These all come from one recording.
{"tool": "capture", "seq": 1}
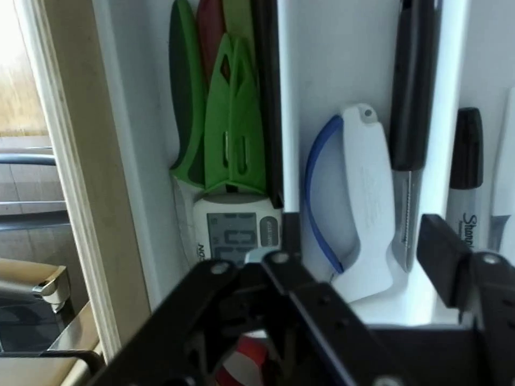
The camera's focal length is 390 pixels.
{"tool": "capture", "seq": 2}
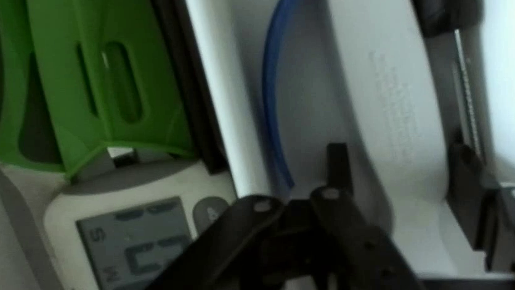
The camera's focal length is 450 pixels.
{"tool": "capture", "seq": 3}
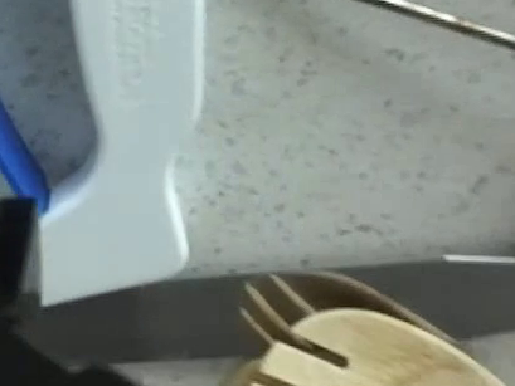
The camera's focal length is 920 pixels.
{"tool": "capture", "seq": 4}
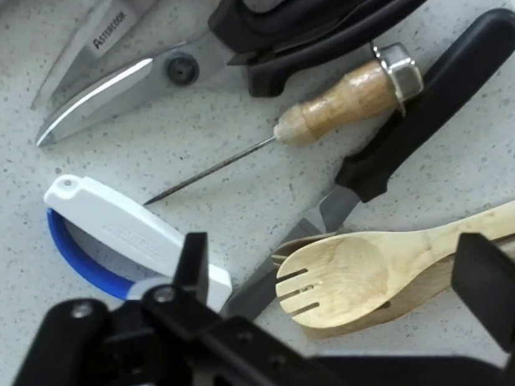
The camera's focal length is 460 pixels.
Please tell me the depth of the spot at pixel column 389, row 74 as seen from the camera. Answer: 240 mm
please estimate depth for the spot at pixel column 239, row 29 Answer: 238 mm
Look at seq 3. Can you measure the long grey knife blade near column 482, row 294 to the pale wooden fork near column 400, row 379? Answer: 32 mm
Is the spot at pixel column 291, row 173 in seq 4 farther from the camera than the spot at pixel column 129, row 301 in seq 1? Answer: yes
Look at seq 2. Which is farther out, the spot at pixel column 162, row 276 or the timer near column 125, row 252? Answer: the timer near column 125, row 252
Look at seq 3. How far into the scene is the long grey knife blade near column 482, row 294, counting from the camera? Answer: 263 mm
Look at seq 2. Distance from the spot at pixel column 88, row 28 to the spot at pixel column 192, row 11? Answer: 42 mm
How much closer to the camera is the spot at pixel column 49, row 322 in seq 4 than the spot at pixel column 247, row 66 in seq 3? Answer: 129 mm
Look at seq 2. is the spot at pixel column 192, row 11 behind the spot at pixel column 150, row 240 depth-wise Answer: no
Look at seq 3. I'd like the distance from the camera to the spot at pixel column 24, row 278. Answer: 132 mm
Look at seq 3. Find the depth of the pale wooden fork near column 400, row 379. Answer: 262 mm
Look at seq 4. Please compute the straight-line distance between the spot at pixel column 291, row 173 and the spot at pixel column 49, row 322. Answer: 211 mm
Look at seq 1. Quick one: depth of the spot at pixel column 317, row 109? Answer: 255 mm
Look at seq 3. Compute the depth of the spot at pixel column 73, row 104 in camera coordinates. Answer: 229 mm
